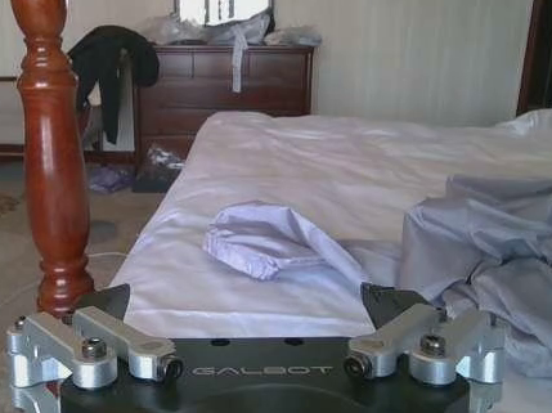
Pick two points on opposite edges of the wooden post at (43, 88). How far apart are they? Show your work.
Physical size ≈ 8.1 cm
Opposite edges: (20, 91), (76, 86)
Size in pixels = sqrt((76 - 20)^2 + (91 - 86)^2) = 56 px
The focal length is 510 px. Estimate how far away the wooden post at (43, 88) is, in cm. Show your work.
Depth = focal length * physical size / size in pixels = 510 * 8.1 / 56 = 73.8 cm
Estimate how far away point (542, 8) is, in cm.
345.4
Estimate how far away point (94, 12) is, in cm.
367.6
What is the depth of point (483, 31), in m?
3.613
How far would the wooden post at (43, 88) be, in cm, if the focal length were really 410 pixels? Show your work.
Depth = focal length * physical size / size in pixels = 410 * 8.1 / 56 = 59.3 cm
